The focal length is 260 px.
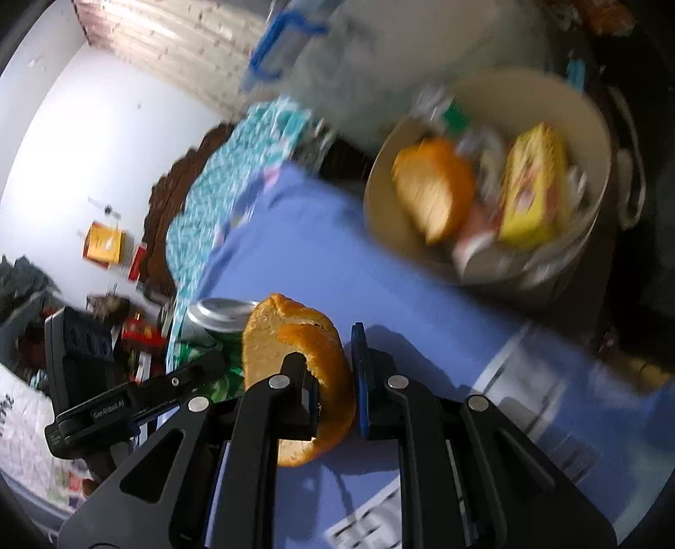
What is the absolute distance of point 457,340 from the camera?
0.10 metres

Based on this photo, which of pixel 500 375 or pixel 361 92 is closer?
pixel 500 375

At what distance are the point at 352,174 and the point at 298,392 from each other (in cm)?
53.0

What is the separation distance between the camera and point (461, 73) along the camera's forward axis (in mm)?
186

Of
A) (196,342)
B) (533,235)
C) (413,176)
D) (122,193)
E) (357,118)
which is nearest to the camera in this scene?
(533,235)

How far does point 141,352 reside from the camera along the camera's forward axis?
1.72m

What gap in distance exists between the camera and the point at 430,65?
195mm

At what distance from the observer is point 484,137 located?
18.7cm

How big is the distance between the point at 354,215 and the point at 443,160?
86 mm

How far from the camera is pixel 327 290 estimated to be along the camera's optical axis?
18.7 centimetres

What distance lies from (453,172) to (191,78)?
2366 mm

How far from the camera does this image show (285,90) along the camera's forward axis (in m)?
0.37

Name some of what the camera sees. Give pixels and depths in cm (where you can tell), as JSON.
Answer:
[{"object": "round bin", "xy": [598, 139]}, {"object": "curved orange peel", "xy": [337, 387], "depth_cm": 9.3}]

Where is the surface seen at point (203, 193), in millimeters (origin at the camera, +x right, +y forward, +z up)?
(-1065, 1812, 625)

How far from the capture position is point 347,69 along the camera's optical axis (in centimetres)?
25.6

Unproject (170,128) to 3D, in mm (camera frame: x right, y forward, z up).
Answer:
(-1527, 1760, 1318)

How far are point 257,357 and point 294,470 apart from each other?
92 mm

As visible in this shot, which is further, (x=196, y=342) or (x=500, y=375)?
(x=196, y=342)
